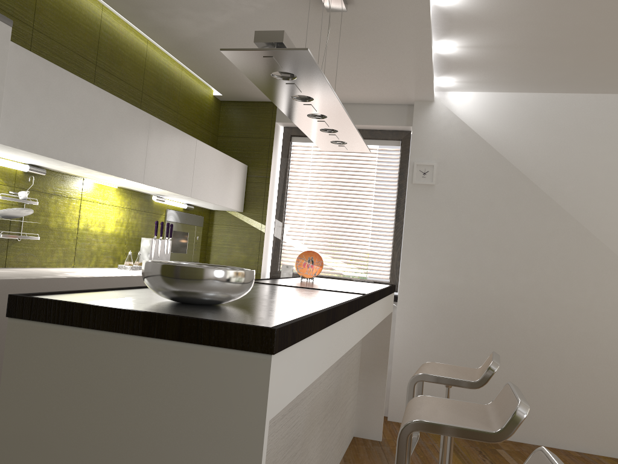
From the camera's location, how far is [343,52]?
3.60 metres

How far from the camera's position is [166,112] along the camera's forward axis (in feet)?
13.5

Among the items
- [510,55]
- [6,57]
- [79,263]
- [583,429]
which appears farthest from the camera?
[583,429]

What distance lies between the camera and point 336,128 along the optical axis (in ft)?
9.48

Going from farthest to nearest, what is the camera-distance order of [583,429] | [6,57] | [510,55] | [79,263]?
[583,429] → [510,55] → [79,263] → [6,57]

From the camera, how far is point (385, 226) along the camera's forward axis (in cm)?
481

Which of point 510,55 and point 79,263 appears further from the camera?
point 510,55

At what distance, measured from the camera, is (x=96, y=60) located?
10.7ft

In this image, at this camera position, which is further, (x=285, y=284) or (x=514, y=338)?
(x=514, y=338)

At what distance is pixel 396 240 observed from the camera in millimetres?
4742

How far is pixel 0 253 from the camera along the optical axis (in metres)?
2.68

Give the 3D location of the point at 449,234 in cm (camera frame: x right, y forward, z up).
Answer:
(115, 438, -2)

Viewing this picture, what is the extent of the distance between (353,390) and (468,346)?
112 cm

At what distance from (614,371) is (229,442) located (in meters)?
3.86

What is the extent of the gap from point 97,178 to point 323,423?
1.92 meters

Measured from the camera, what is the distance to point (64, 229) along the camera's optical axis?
3.11m

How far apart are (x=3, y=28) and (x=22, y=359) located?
1.41m

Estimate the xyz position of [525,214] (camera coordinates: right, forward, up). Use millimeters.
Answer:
(1722, 4248, 141)

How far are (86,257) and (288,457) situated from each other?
1921 mm

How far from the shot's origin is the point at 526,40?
3.35 metres

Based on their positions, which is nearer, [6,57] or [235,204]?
[6,57]

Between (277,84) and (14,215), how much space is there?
147 cm

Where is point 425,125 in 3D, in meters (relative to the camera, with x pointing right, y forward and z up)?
(0.98, 4.48, 0.89)
